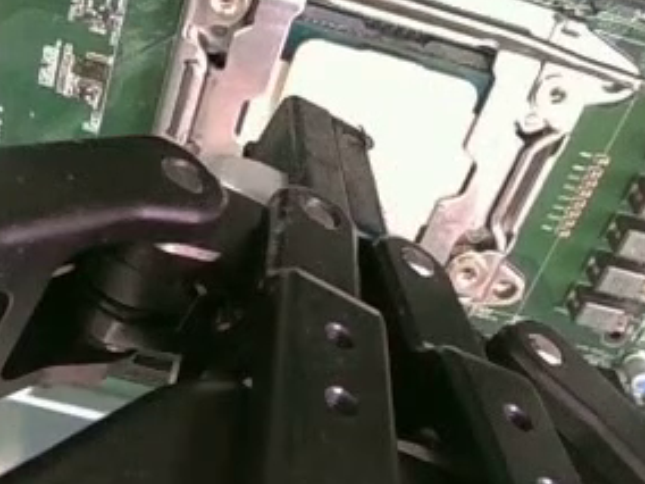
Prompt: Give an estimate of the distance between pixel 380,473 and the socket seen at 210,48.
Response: 12.6 centimetres

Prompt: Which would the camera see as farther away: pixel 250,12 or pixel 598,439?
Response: Pixel 250,12

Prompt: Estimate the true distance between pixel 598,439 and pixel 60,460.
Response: 6.5 centimetres

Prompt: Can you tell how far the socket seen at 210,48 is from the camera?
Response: 18.5 centimetres

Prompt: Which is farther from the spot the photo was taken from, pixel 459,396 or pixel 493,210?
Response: Pixel 493,210

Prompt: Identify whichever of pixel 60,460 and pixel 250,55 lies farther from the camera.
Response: Pixel 250,55

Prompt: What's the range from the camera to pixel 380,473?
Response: 7.7 centimetres

